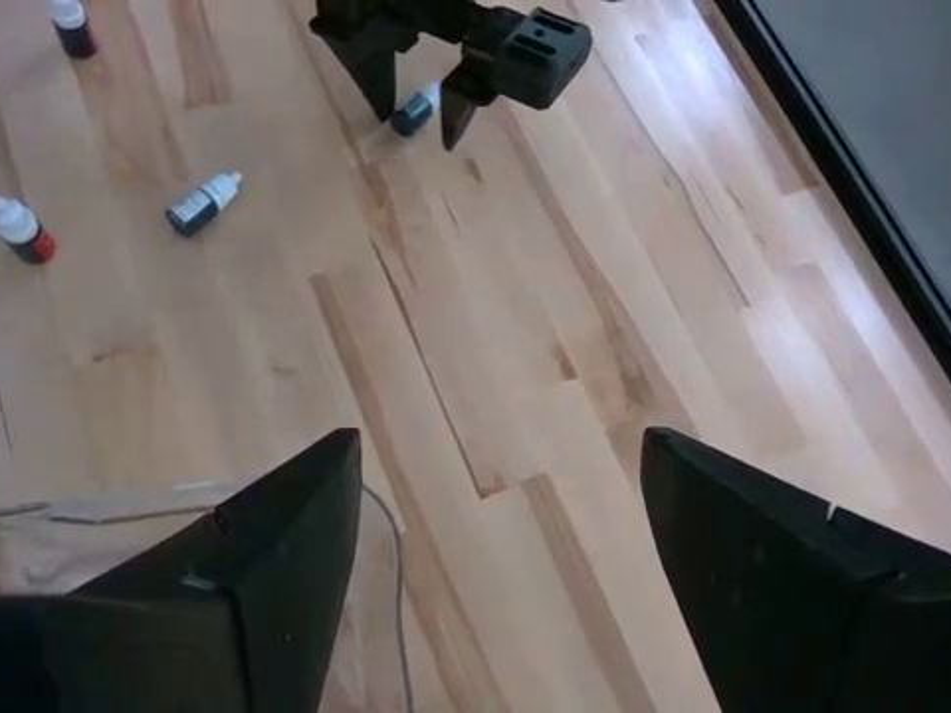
(1) Work out the vector from the gripper's fingertips to the bottle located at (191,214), giving x, y, z in millimetres along the camera axes x right, y down, z forward.
Solution: (-157, -95, 247)
